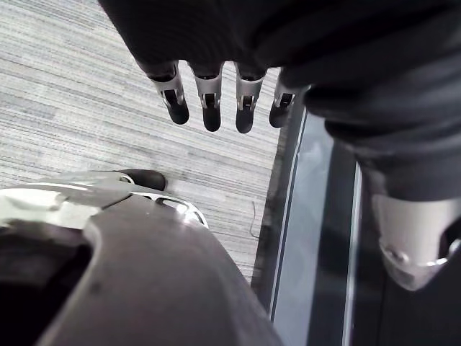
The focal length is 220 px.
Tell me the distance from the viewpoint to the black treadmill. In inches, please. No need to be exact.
About 21 in.

